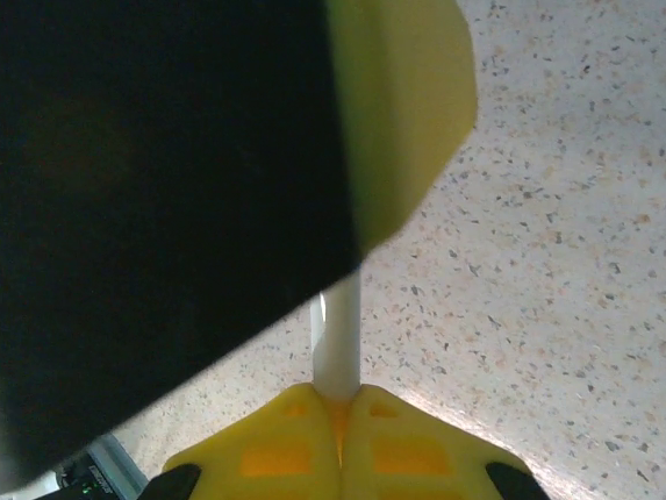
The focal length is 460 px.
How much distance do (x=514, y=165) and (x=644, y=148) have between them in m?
0.04

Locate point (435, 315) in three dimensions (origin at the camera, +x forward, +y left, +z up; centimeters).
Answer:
(21.1, -4.7, -3.0)

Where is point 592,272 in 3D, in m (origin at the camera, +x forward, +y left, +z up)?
(0.167, -0.096, -0.008)

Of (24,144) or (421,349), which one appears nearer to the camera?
(24,144)

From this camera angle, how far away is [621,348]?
0.16m

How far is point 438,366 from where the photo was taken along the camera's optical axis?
0.21 m

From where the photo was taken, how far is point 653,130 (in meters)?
0.15

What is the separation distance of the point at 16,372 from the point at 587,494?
0.20 m

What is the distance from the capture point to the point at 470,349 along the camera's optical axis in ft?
0.66

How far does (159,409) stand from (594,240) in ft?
1.17

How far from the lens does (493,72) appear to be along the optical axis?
0.620 feet

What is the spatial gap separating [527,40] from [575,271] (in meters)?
0.09

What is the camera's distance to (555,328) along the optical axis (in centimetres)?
17.7

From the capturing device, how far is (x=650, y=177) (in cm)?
15.5

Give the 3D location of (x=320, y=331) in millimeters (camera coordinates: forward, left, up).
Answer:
(85, 2, -15)

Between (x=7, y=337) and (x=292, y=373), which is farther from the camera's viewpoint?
(x=292, y=373)

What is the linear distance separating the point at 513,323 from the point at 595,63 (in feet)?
0.34

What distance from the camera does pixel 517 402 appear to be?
0.614 ft

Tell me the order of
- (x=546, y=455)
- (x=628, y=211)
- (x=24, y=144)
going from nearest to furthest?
(x=24, y=144), (x=628, y=211), (x=546, y=455)

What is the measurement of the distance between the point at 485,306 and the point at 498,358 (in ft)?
0.07

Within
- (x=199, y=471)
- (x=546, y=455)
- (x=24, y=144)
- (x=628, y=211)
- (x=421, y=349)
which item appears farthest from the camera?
(x=421, y=349)

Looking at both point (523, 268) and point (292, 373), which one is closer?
point (523, 268)

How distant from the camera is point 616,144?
0.528 ft
